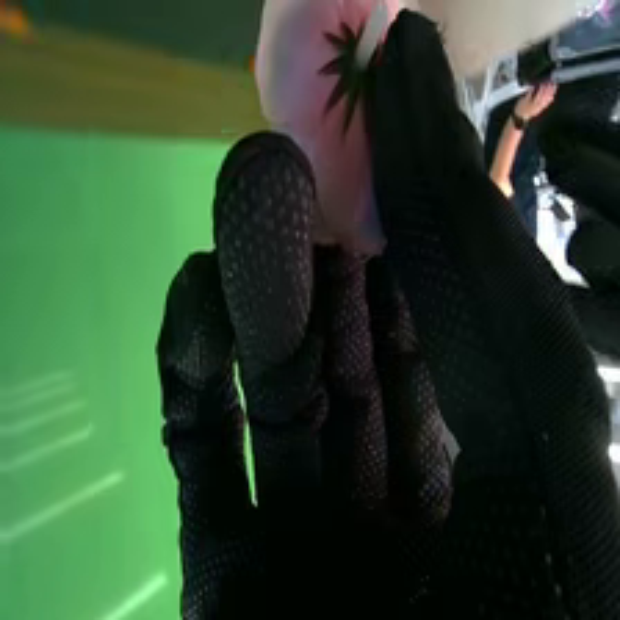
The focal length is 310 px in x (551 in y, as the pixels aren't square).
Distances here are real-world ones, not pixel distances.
The estimated distance from the point at (189, 477) to the point at (192, 444) is 6 mm.
The camera is separated from the point at (192, 444) by 95 mm.
The point at (189, 477) lies at roughly 95 mm from the camera.
